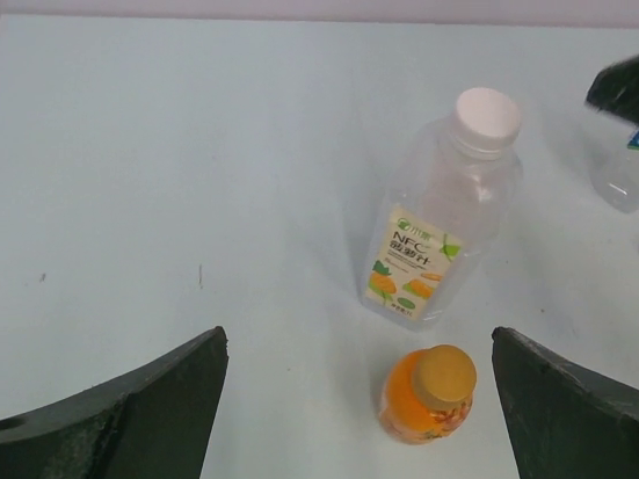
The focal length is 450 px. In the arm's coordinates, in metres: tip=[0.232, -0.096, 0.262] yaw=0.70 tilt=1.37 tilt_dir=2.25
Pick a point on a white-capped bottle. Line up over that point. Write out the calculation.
White-capped bottle: at (449, 191)
Going straight down, the gripper lands at: (329, 447)
Error right in the image ≈ 0.061 m
Error up in the image ≈ 0.122 m
Image right, in the arm's axes = (cos(yaw), sin(yaw)) = (cos(0.70), sin(0.70)) = (0.765, 0.644)
Image up, in the arm's axes = (-sin(yaw), cos(yaw)) = (-0.644, 0.765)
Move = error right × image right + error up × image up = 0.061 × (0.765, 0.644) + 0.122 × (-0.644, 0.765) = (-0.032, 0.133) m
Target = tip + move = (0.232, -0.096) + (-0.032, 0.133) = (0.200, 0.037) m
Distance to move = √((-0.032)² + 0.133²) = 0.137 m
Lined up before moving (within 0.02 m)? 0.137 ≥ 0.02, so no
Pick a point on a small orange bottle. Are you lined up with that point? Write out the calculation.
Small orange bottle: at (428, 389)
Going straight down, the gripper lands at: (329, 447)
Error right in the image ≈ 0.058 m
Error up in the image ≈ 0.021 m
Image right, in the arm's axes = (cos(yaw), sin(yaw)) = (cos(0.70), sin(0.70)) = (0.765, 0.644)
Image up, in the arm's axes = (-sin(yaw), cos(yaw)) = (-0.644, 0.765)
Move = error right × image right + error up × image up = 0.058 × (0.765, 0.644) + 0.021 × (-0.644, 0.765) = (0.031, 0.053) m
Target = tip + move = (0.232, -0.096) + (0.031, 0.053) = (0.263, -0.043) m
Distance to move = √(0.031² + 0.053²) = 0.061 m
Lined up (within 0.02 m)? 0.061 ≥ 0.02, so no
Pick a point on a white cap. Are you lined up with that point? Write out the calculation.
White cap: at (485, 121)
Going straight down, the gripper lands at: (329, 447)
Error right in the image ≈ 0.071 m
Error up in the image ≈ 0.139 m
Image right, in the arm's axes = (cos(yaw), sin(yaw)) = (cos(0.70), sin(0.70)) = (0.765, 0.644)
Image up, in the arm's axes = (-sin(yaw), cos(yaw)) = (-0.644, 0.765)
Move = error right × image right + error up × image up = 0.071 × (0.765, 0.644) + 0.139 × (-0.644, 0.765) = (-0.035, 0.152) m
Target = tip + move = (0.232, -0.096) + (-0.035, 0.152) = (0.197, 0.056) m
Distance to move = √((-0.035)² + 0.152²) = 0.156 m
Lined up (within 0.02 m)? 0.156 ≥ 0.02, so no
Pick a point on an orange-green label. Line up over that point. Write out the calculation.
Orange-green label: at (415, 255)
Going straight down, the gripper lands at: (329, 447)
Error right in the image ≈ 0.052 m
Error up in the image ≈ 0.111 m
Image right, in the arm's axes = (cos(yaw), sin(yaw)) = (cos(0.70), sin(0.70)) = (0.765, 0.644)
Image up, in the arm's axes = (-sin(yaw), cos(yaw)) = (-0.644, 0.765)
Move = error right × image right + error up × image up = 0.052 × (0.765, 0.644) + 0.111 × (-0.644, 0.765) = (-0.032, 0.118) m
Target = tip + move = (0.232, -0.096) + (-0.032, 0.118) = (0.200, 0.022) m
Distance to move = √((-0.032)² + 0.118²) = 0.122 m
Lined up before moving (within 0.02 m)? 0.122 ≥ 0.02, so no
